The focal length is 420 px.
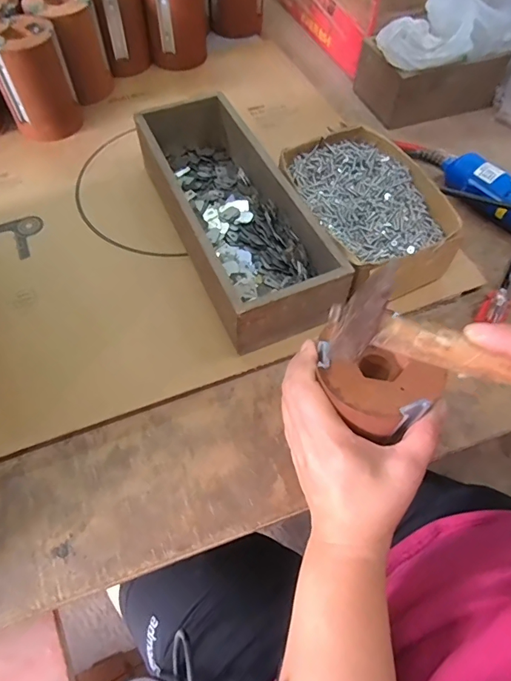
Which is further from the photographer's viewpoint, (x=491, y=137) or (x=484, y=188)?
(x=491, y=137)

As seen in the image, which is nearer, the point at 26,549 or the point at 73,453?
the point at 26,549

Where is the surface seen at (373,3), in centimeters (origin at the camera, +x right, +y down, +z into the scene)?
(14.0, -40.2, 53.4)

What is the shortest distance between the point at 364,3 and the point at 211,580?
0.68m

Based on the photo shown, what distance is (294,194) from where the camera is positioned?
0.38 meters

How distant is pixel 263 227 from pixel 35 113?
313mm

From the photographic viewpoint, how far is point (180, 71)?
60.2 cm

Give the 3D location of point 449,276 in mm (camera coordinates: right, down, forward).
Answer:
(182, -59, 409)

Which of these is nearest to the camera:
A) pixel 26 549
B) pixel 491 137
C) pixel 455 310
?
pixel 26 549

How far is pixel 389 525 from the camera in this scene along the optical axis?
247mm

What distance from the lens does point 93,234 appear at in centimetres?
43.7

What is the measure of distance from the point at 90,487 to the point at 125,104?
0.48 meters

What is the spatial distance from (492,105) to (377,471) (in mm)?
547

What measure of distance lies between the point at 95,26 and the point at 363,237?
0.42m

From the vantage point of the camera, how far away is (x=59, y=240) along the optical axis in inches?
17.08

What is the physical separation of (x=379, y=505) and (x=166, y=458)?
16.3 cm

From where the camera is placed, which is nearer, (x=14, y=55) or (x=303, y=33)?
(x=14, y=55)

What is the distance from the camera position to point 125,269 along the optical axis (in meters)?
0.41

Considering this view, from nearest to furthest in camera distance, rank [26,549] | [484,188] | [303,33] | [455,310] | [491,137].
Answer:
[26,549] → [455,310] → [484,188] → [491,137] → [303,33]

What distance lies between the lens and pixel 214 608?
35.9cm

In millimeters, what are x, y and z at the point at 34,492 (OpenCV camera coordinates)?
(-168, 116, 309)

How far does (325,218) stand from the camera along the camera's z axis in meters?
0.41

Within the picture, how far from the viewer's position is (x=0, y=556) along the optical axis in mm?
286
